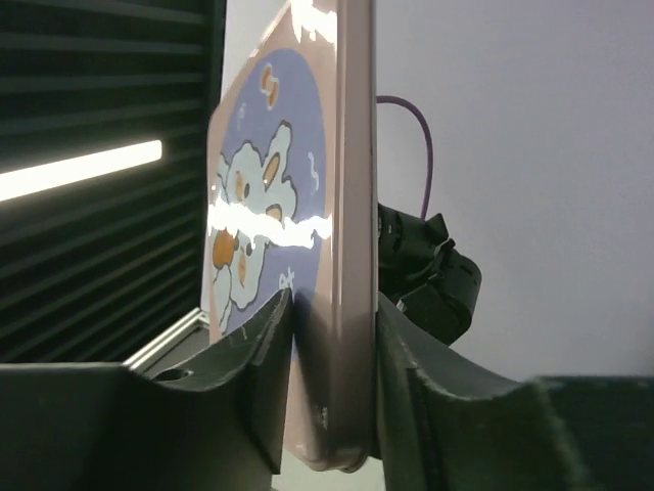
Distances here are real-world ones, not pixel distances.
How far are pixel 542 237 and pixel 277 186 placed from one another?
0.62m

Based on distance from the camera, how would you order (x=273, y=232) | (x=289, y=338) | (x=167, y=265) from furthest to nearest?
(x=167, y=265) > (x=273, y=232) > (x=289, y=338)

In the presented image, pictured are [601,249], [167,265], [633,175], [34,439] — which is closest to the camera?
[34,439]

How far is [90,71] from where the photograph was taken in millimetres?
2227

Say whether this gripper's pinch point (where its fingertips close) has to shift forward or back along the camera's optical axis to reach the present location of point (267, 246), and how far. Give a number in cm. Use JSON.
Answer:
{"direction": "forward", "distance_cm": 2.9}

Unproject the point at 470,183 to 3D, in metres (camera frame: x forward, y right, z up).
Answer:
(0.673, 0.227, 0.114)

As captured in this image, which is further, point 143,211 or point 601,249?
point 143,211

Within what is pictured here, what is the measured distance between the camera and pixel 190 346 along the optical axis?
936mm

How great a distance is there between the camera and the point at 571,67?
558mm

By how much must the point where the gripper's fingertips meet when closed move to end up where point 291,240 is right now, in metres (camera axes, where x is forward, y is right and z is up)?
(0.006, -0.015, 0.022)

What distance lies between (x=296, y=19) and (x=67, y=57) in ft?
8.31

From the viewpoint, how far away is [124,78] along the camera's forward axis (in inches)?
93.95

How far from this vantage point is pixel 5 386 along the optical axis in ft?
0.11

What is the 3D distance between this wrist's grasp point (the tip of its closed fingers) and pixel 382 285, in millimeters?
266

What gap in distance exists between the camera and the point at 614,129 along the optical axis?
22.39 inches

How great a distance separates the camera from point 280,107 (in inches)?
6.91

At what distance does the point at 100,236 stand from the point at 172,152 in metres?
0.78

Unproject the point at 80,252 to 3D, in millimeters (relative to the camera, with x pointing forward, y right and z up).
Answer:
(2649, -1697, -2)

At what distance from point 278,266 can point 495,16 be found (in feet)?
1.91

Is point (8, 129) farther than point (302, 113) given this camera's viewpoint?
Yes

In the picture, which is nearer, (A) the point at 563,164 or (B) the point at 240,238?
(B) the point at 240,238

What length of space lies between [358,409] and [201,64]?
10.544 ft

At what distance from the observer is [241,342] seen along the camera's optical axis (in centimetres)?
9.4

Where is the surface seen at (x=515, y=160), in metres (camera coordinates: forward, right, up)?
(0.633, 0.286, 0.145)

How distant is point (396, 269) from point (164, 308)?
3316 millimetres

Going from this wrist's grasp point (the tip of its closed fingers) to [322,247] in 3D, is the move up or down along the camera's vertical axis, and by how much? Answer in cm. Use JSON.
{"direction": "up", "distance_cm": 1.9}

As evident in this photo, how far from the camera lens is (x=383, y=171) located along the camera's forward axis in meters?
0.72
